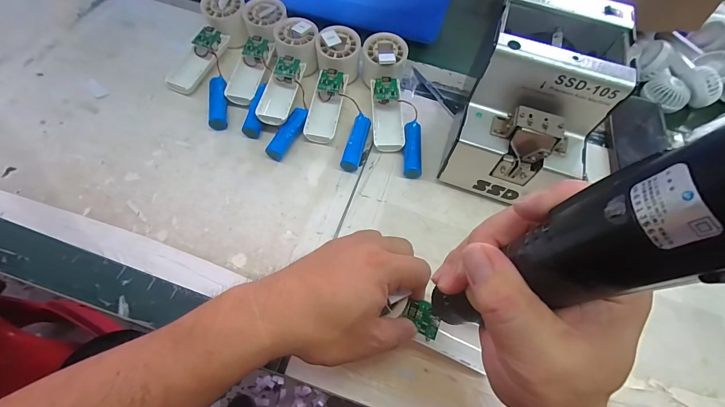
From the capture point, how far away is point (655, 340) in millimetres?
312

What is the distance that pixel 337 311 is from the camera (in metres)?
0.21

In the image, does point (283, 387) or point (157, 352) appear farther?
point (283, 387)

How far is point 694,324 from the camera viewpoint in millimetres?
325

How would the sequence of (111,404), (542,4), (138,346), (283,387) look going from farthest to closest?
1. (283,387)
2. (542,4)
3. (138,346)
4. (111,404)

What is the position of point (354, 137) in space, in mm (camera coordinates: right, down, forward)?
(-9, -78, 385)

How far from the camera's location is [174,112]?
0.41 metres

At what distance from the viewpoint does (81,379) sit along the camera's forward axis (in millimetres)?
183

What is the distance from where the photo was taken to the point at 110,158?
371 millimetres

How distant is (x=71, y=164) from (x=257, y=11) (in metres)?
0.29

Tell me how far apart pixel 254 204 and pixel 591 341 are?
1.028 feet

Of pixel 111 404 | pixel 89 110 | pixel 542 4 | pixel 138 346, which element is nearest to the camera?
pixel 111 404

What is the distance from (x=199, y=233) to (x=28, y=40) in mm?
389

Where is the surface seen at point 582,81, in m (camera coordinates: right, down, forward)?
(0.193, -0.107, 0.285)

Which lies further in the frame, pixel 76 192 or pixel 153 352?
pixel 76 192

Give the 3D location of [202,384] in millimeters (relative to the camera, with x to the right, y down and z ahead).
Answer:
(-97, 110, 196)

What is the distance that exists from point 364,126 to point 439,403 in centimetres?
29.6

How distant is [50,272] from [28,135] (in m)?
0.17

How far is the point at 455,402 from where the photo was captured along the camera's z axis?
282 mm

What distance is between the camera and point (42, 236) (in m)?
0.33

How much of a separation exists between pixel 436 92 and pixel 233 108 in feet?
0.90

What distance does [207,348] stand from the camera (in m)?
0.20

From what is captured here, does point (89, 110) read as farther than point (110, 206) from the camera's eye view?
Yes
